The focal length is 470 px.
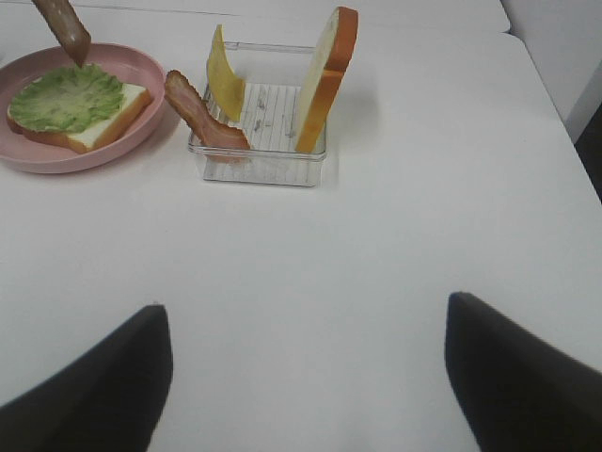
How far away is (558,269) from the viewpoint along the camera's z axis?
41.7 cm

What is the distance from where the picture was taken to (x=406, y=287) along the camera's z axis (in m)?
0.401

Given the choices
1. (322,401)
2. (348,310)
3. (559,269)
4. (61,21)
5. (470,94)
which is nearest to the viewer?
(322,401)

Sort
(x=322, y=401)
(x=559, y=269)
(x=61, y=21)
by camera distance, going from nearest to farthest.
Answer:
(x=322, y=401), (x=559, y=269), (x=61, y=21)

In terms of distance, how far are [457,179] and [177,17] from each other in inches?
18.11

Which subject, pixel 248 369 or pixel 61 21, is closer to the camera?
pixel 248 369

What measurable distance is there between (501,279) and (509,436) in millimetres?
345

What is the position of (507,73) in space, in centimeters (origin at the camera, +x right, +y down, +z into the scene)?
(26.3, -17.2, 60.7)

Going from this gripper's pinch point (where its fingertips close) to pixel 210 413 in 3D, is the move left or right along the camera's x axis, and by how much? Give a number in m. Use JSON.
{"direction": "left", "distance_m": 0.064}

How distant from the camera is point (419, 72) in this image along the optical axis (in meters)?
0.606

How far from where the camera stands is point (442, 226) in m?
0.446

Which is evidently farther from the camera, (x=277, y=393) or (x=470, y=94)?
(x=470, y=94)

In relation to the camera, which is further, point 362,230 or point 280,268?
point 362,230

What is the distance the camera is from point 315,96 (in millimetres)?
444

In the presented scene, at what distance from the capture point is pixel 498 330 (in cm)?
9.6

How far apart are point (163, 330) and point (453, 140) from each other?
470 mm

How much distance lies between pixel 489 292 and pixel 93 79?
46.9 centimetres

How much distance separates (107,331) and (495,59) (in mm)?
563

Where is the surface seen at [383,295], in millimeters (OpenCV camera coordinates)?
(69, 73, 396)

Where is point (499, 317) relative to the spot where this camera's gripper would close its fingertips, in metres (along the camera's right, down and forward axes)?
(0.042, -0.008, -0.018)

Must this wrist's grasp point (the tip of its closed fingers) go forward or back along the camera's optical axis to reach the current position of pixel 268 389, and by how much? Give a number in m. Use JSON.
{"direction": "forward", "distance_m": 0.223}

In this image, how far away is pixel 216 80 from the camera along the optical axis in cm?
51.1

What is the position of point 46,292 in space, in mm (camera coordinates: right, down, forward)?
(-210, 69, 391)

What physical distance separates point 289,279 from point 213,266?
0.220 ft

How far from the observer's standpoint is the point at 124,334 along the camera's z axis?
9.9 cm

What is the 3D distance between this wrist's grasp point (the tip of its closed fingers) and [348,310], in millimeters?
273

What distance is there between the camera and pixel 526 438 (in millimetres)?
84
